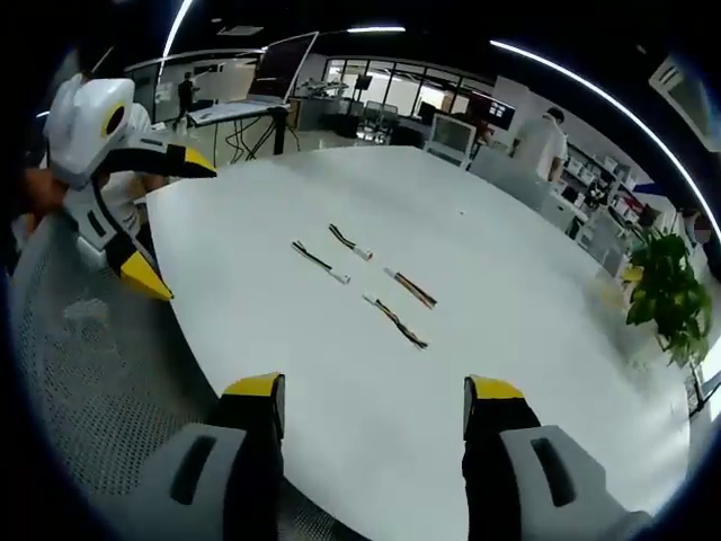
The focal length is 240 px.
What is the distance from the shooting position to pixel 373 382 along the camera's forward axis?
0.662ft

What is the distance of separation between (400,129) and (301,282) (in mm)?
4530

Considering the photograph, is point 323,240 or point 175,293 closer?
point 175,293

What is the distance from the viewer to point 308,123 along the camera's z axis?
398.0cm

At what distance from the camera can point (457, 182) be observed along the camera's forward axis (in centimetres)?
79.7

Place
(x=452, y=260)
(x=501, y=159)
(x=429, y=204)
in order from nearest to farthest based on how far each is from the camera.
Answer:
(x=452, y=260), (x=429, y=204), (x=501, y=159)

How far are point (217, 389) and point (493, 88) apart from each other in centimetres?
616.3

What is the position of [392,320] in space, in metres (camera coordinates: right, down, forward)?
(0.028, 0.051, 0.262)

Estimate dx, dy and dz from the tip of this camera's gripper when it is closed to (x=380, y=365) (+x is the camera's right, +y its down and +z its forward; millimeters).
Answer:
(0, 31, 89)

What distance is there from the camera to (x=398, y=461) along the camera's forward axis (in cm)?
14.9

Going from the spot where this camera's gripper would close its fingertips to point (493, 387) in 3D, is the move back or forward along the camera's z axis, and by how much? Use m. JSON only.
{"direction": "back", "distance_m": 0.038}

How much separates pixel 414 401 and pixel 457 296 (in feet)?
0.562

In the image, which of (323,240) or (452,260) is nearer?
(323,240)

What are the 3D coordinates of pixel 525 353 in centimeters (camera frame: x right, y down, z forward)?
(21.6, 10.7, 26.2)

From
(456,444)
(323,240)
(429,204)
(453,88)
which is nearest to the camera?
(456,444)

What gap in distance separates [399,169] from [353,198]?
0.330 metres

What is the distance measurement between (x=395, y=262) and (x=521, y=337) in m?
0.218

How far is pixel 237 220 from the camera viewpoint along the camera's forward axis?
0.334 metres

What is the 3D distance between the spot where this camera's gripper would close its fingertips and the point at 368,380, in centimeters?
8.6

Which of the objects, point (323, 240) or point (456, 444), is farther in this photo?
point (323, 240)

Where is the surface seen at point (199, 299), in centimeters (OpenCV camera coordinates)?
(-18.6, 2.7, 21.6)

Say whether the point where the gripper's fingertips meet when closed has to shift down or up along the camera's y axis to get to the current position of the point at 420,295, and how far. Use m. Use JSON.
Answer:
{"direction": "up", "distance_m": 0.029}

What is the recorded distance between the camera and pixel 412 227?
433 millimetres

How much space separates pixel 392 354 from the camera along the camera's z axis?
22.9cm

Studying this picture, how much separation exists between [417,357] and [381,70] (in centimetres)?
647.4

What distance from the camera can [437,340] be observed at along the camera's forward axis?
0.253 metres

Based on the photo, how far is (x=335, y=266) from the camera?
1.003 ft
